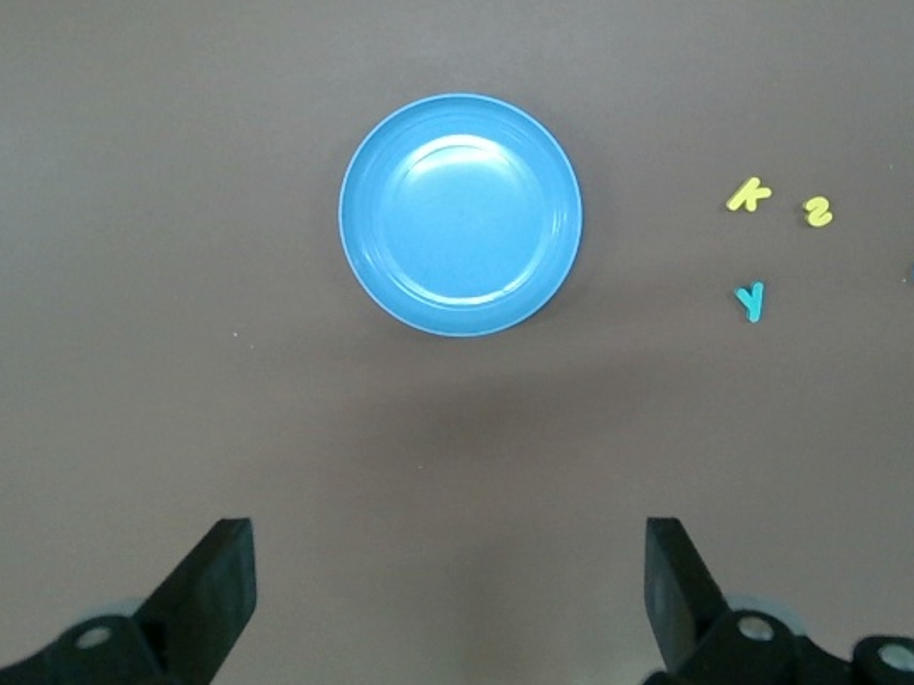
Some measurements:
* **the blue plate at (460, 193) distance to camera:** 55.4 cm.
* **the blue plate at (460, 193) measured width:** 19.6 cm.
